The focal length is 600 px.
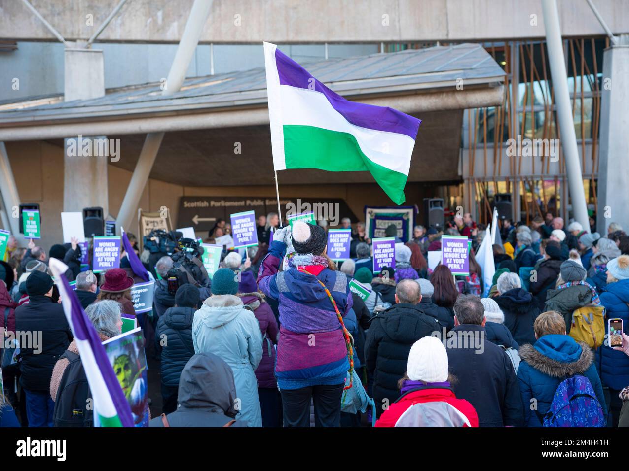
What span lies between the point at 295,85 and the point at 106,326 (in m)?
2.60

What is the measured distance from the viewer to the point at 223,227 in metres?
13.8

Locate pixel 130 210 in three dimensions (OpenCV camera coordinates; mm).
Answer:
(-4554, -630, 14882)

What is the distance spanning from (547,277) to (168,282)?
4.31 meters

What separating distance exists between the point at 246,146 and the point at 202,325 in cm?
1268

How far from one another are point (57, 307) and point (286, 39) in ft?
43.6

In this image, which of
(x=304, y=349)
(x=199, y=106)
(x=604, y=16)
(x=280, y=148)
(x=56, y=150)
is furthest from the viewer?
(x=56, y=150)

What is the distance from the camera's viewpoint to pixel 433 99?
10.6 m

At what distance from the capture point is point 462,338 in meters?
4.02

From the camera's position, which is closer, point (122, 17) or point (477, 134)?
point (122, 17)

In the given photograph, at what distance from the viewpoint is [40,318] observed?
5171 mm

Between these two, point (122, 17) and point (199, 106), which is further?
point (122, 17)

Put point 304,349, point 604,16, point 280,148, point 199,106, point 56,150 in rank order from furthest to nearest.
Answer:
point 56,150
point 604,16
point 199,106
point 280,148
point 304,349

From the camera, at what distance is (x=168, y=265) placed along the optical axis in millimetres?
6861

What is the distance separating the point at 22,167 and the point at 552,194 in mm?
16603

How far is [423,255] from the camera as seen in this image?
8.98 metres

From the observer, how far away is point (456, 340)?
4.00 meters

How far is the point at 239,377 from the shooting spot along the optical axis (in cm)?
445

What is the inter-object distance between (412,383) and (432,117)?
1059 cm

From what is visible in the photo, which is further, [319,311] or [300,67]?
[300,67]

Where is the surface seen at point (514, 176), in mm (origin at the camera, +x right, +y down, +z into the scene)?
(6322, -1881, 19024)

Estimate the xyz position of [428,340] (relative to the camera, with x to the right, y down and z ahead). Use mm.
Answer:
(569, 523, 3000)

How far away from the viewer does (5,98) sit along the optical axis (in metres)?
18.7
